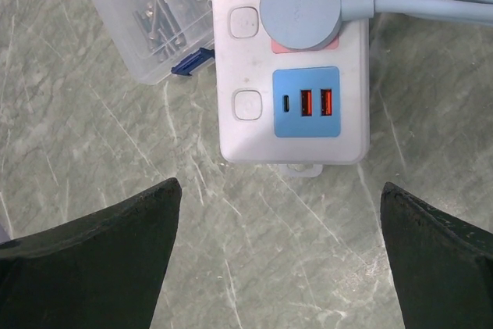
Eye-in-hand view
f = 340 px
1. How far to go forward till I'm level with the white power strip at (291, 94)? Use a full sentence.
Looking down the gripper's axis, the fingertips are behind the white power strip at (291, 94) by 4.6 centimetres.
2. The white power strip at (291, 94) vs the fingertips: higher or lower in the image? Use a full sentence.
In the image, the white power strip at (291, 94) appears higher than the fingertips.
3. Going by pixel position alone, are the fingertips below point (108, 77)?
Yes.
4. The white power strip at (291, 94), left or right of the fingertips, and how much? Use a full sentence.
Taken left-right from the claw, the white power strip at (291, 94) is located 0.4 centimetres to the right.
